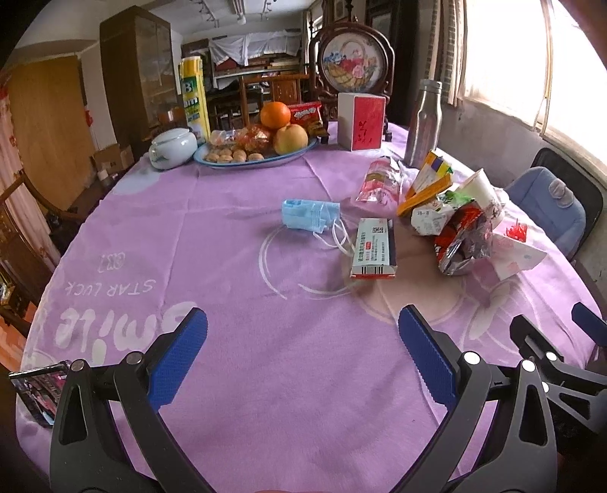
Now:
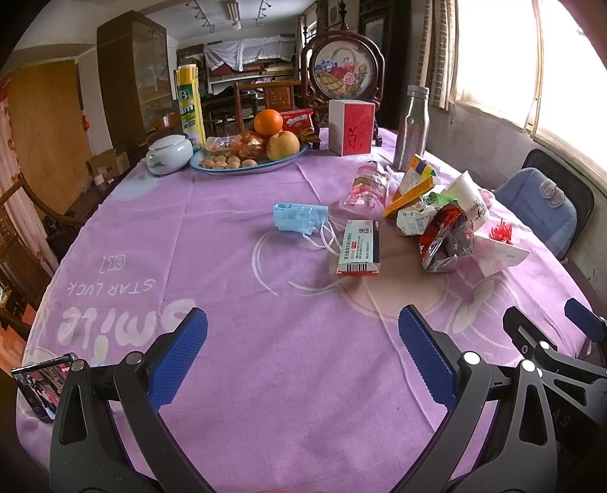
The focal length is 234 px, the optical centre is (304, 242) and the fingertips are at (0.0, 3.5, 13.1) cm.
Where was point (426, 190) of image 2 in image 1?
[444, 188]
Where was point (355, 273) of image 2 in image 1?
[370, 276]
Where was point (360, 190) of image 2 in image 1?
[372, 186]
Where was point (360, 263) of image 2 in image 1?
[376, 265]
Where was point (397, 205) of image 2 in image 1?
[412, 203]
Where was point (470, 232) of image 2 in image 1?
[489, 233]
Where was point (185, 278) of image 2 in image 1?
[187, 279]
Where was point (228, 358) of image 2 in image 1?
[230, 365]
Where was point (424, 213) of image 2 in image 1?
[441, 212]
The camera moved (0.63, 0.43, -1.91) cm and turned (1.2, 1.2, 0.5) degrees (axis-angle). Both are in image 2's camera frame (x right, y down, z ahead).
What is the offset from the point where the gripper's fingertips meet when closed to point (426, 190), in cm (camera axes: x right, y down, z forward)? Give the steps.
Match in image 1: (444, 188)
Lens distortion: too large to triangulate
Depth by eye ~ 26.3 cm
Right of the camera ~ 15.6 cm
Down from the camera ~ -6.7 cm
From the fingertips = (right, down, depth) - fingertips = (15.6, -6.7, 26.3) - (0.0, 3.5, 13.1) = (15.6, -10.2, 13.2) cm
Between the fingers? no
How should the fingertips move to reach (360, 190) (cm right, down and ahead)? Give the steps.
Match in image 1: (372, 186)
Lens distortion: small
With the camera's turn undone = (372, 186) rotated by (-1.2, -1.2, -0.5) degrees = (366, 191)
Parallax in x = 366 - 360 = 6 px, too small to triangulate
Depth by eye ~ 35.2 cm
Right of the camera ~ 8.7 cm
Down from the camera ~ -8.1 cm
From the fingertips = (right, down, depth) - fingertips = (8.7, -8.1, 35.2) - (0.0, 3.5, 13.1) = (8.7, -11.6, 22.1) cm
Between the fingers? no
